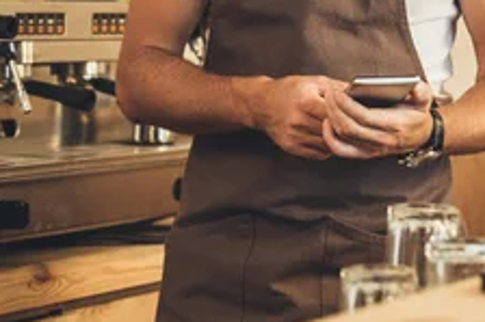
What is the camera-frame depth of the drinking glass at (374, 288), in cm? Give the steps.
Opposite edges: (340, 292), (415, 271)
True size parallel to the image plane ~ 5.9 cm
Size in the image = sqrt((415 - 340)**2 + (292 - 271)**2) = 78 px
Focal length ~ 1670 px
Distance from the camera = focal length * true size / size in the image = 1670 * 5.9 / 78 = 126.3 cm
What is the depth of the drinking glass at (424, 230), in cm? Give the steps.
Opposite edges: (386, 234), (463, 234)
True size parallel to the image plane ~ 6.2 cm
Size in the image = 463 - 386 = 77 px
Distance from the camera = focal length * true size / size in the image = 1670 * 6.2 / 77 = 134.5 cm
